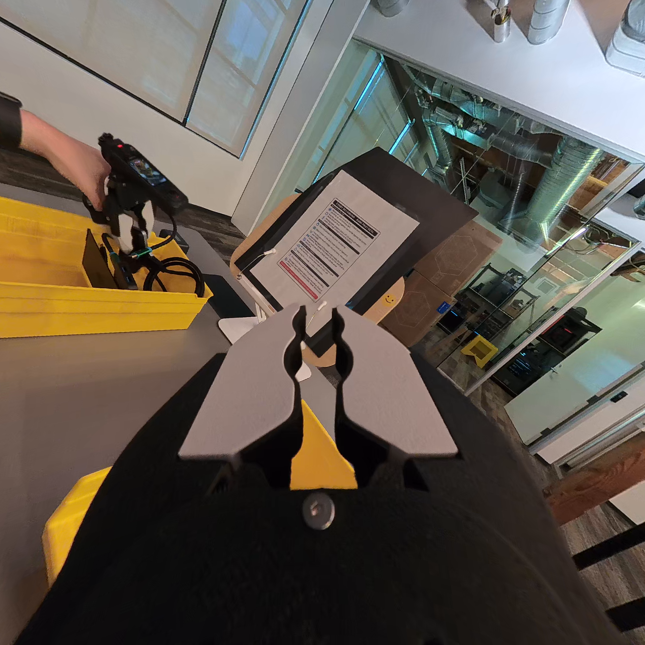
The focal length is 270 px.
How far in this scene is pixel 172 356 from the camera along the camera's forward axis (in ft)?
1.605

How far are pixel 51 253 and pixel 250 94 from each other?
3371 mm

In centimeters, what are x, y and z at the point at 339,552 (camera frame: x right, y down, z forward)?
(0.3, 3.8, 4.5)

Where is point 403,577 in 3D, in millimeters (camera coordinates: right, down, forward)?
(13, 40, 42)

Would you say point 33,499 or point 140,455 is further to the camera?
point 33,499

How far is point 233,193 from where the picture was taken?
11.436 ft

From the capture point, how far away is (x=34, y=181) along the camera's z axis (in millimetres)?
1875

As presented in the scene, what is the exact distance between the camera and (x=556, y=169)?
11.057 ft

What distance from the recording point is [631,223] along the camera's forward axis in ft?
8.918

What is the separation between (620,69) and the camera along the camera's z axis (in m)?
1.867

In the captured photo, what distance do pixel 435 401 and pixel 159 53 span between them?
3.397 metres

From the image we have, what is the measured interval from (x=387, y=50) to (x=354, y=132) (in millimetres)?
1680

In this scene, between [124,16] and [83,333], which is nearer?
[83,333]

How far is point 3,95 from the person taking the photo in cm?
33.5

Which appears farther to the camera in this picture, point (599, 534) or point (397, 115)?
point (397, 115)

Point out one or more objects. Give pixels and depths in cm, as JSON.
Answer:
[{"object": "grey table", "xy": [87, 384], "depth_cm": 37.3}, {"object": "sign stand", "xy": [331, 251], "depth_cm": 52.7}, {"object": "bin", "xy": [104, 314], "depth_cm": 41.4}]

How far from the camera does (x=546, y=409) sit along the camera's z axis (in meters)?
3.561

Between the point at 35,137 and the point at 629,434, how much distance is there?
523.2cm
